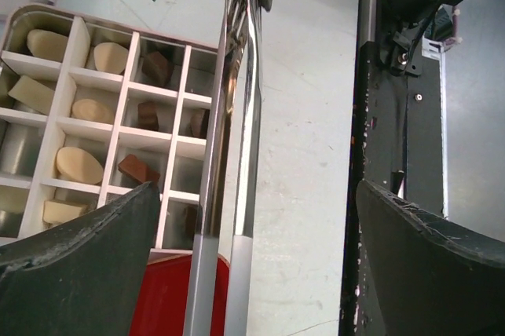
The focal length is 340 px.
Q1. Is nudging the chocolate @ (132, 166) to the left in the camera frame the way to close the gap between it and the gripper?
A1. no

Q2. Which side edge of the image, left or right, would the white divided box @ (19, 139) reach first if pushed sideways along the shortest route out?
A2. left

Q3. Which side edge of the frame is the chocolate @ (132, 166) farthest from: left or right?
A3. right

